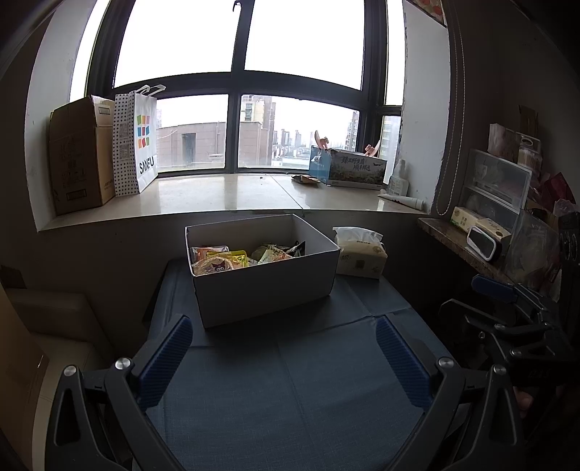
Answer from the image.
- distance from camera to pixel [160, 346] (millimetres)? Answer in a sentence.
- Pixel [160, 346] sits 77 mm from the camera.
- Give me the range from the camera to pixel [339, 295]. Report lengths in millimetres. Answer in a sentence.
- The depth of pixel [339, 295] is 507 mm.
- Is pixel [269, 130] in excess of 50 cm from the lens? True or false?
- True.
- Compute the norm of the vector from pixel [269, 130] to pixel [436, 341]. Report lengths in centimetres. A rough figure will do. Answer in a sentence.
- Measured point to point, pixel [269, 130] and pixel [436, 341] are 110 cm apart.
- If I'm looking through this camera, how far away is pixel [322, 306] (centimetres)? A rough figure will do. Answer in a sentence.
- From the viewpoint of this photo, pixel [322, 306] is 47 cm away.
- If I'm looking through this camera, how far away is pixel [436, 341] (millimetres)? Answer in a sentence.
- Pixel [436, 341] appears at a camera distance of 379 mm.
